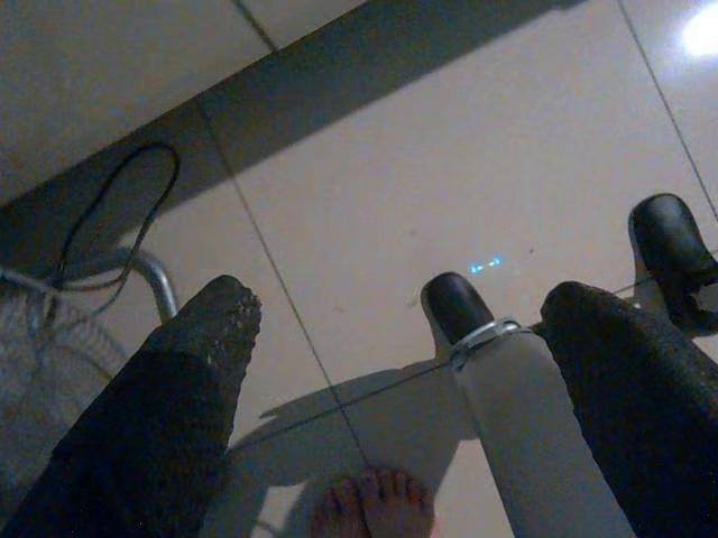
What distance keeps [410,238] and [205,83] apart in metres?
0.328

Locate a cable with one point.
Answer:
(113, 223)

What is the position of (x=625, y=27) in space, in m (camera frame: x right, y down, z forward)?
(0.339, -0.314, 0.579)

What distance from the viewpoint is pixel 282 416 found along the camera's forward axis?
68.9 centimetres

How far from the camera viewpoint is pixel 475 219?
2.054ft

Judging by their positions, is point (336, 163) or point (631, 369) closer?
point (631, 369)

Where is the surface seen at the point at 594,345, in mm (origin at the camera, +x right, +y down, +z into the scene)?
(43, 14, 84)

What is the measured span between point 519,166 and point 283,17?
1.147ft

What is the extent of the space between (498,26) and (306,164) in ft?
1.036

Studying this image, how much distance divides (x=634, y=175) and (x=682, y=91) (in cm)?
11.8

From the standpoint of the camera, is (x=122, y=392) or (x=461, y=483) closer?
(x=122, y=392)

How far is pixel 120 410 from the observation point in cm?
6.4

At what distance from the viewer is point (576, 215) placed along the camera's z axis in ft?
2.001

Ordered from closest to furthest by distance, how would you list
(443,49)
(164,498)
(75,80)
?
1. (164,498)
2. (75,80)
3. (443,49)

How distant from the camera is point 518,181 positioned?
0.614 meters

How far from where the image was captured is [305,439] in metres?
0.688

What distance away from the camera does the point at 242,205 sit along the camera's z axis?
2.184 feet

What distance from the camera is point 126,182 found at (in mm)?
685
